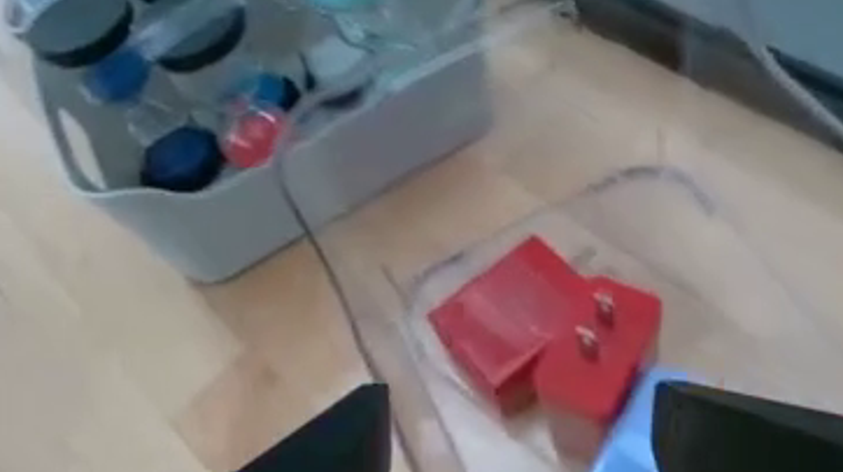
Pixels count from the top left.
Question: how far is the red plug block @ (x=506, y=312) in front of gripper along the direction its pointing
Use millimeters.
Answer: 172

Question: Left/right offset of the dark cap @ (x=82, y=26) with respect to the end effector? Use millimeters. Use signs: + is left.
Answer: 171

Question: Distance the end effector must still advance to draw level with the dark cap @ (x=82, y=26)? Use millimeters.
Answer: 242

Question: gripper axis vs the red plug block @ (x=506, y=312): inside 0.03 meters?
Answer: no

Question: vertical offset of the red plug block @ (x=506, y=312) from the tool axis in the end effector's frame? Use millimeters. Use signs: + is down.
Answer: 53

